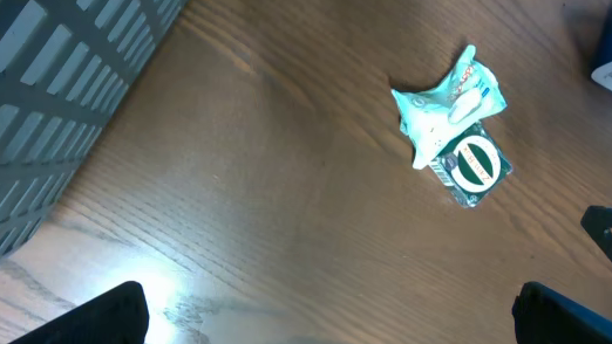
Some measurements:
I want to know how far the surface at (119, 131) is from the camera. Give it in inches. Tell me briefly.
Roughly 13.1in from the viewpoint.
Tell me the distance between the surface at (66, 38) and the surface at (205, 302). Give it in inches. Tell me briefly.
Best guess: 9.6in.
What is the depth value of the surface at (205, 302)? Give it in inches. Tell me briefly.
About 13.6in.
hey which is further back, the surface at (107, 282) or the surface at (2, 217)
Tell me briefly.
The surface at (107, 282), by depth.
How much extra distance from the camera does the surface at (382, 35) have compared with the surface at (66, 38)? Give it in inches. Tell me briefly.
Close to 7.6in.
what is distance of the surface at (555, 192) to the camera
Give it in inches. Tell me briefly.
Roughly 16.2in from the viewpoint.
